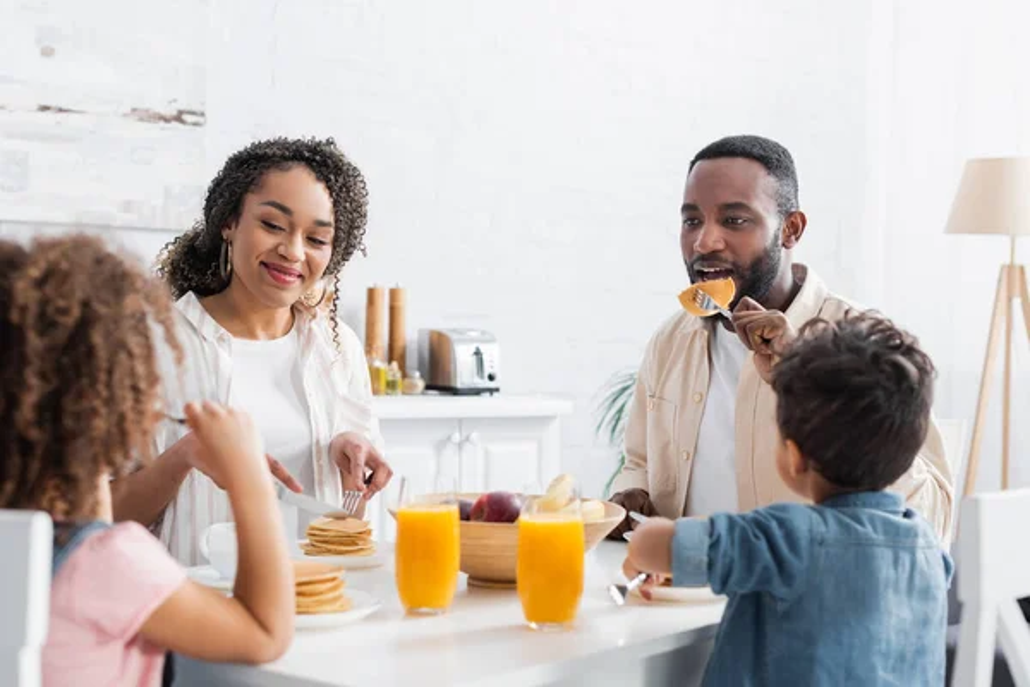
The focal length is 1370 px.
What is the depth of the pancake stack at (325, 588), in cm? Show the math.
Edges: (295, 598), (349, 598)
Real size: about 6.3 cm
Apparent size = 349 - 295 = 54 px
Depth = focal length * real size / apparent size = 1370 * 6.3 / 54 = 159.8 cm
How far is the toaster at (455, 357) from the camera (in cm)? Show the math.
Edges: (419, 360), (500, 360)
Real size: about 23.9 cm
Apparent size = 500 - 419 = 81 px
Depth = focal length * real size / apparent size = 1370 * 23.9 / 81 = 404.2 cm
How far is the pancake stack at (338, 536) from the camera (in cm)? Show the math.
Edges: (302, 545), (374, 544)
Real size: about 10.7 cm
Apparent size = sqrt((374 - 302)^2 + (545 - 544)^2) = 72 px
Depth = focal length * real size / apparent size = 1370 * 10.7 / 72 = 203.6 cm
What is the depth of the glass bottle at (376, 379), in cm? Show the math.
Edges: (377, 358), (381, 395)
Real size: about 10.7 cm
Apparent size = sqrt((381 - 377)^2 + (395 - 358)^2) = 37 px
Depth = focal length * real size / apparent size = 1370 * 10.7 / 37 = 396.2 cm
